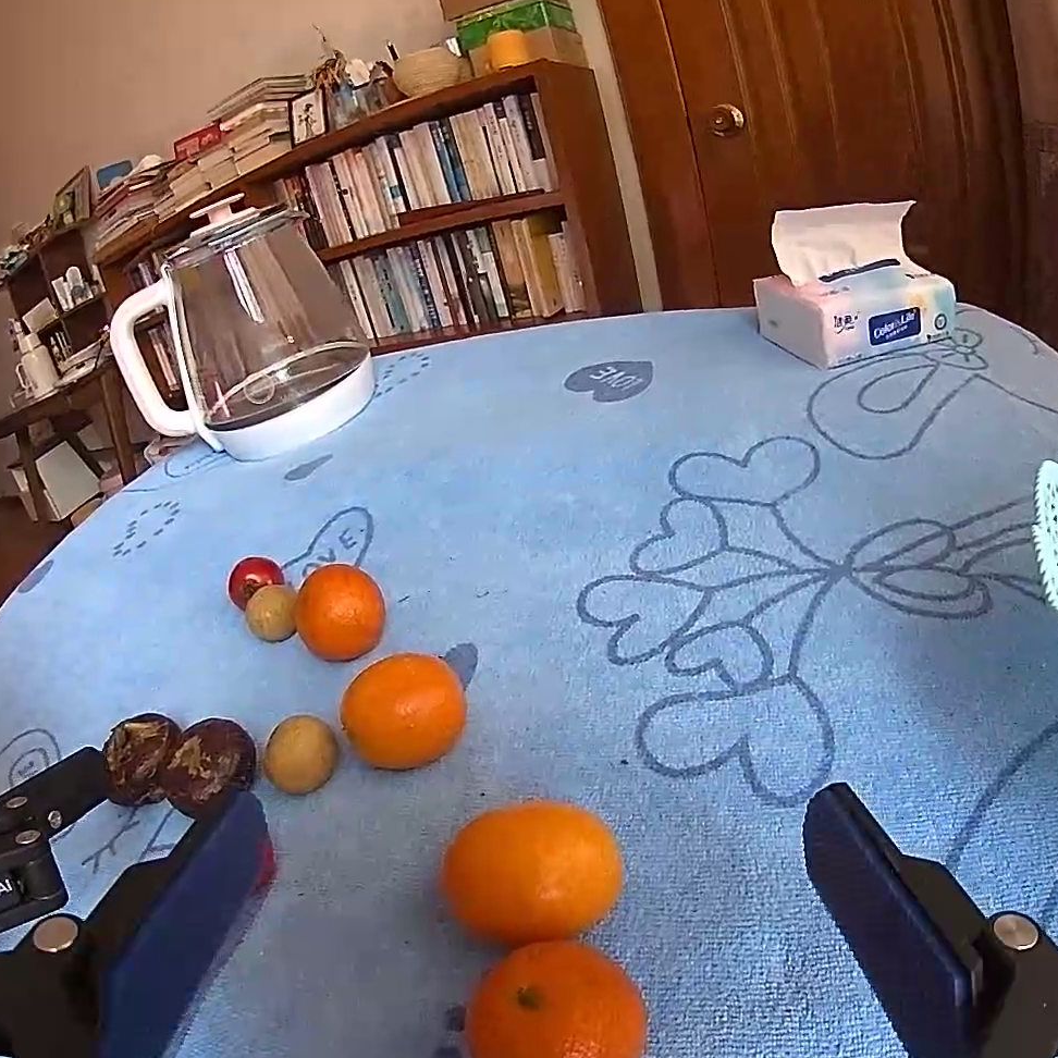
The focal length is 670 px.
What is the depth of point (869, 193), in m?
0.989
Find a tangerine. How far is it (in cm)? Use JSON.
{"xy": [337, 615], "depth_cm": 25.7}
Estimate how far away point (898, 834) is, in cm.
15.5
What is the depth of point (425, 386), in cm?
51.0
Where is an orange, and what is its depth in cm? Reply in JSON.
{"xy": [555, 1018], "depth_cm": 11.5}
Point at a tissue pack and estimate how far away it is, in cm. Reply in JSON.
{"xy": [846, 296], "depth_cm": 36.8}
